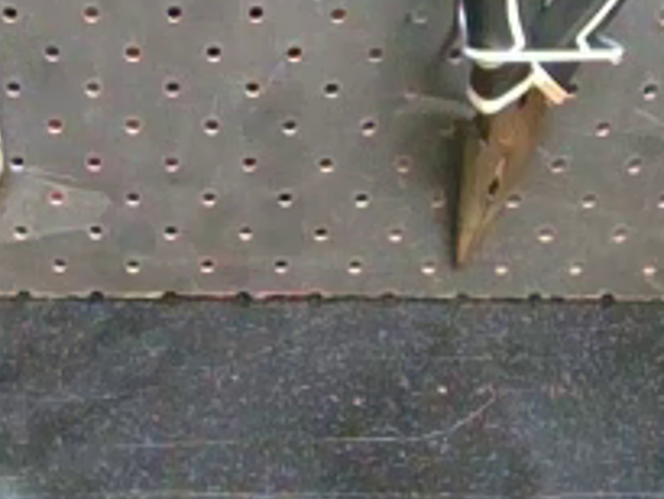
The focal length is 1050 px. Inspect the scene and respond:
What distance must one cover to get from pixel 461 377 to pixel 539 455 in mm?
38

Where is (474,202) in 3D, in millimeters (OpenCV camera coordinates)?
(46, -16, 370)

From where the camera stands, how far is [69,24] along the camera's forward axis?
0.32 m

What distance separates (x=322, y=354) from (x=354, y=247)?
42mm

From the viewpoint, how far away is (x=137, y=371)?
342 mm

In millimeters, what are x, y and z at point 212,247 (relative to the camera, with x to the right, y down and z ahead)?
(-43, -1, 369)

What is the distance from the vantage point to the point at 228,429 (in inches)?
12.76

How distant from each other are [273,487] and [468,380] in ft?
0.27

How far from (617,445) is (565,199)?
0.282ft

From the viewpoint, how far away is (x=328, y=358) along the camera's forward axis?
1.175 ft

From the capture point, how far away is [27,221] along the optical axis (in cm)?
35.3

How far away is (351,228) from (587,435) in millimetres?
99

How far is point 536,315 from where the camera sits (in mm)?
389

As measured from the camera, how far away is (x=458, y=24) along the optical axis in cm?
31.3

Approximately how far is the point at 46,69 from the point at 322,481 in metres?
0.15

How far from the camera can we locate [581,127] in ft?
1.21

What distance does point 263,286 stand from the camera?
0.38 meters

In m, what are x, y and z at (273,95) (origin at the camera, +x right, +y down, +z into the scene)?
(-0.020, -0.051, 0.345)
